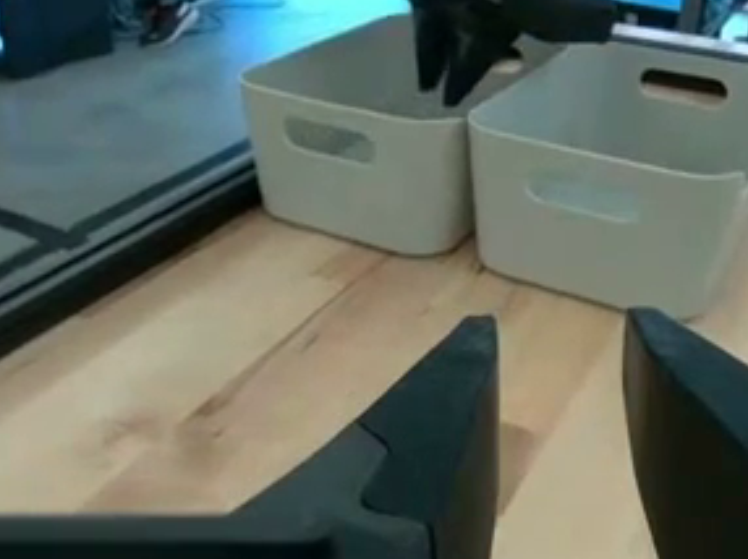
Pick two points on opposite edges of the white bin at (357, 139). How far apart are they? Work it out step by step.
True size ≈ 12.8 cm
Edges: (240, 82), (467, 148)
Apparent size = √((467 − 240)² + (148 − 82)²) = 236 px
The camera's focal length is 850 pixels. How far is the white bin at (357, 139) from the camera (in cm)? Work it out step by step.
Distance from the camera = focal length × true size / apparent size = 850 × 12.8 / 236 = 46.1 cm
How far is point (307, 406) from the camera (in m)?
0.345
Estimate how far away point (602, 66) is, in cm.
56.3
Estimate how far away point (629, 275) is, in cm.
40.6
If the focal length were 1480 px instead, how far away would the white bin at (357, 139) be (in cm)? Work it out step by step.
Distance from the camera = focal length × true size / apparent size = 1480 × 12.8 / 236 = 80.3 cm
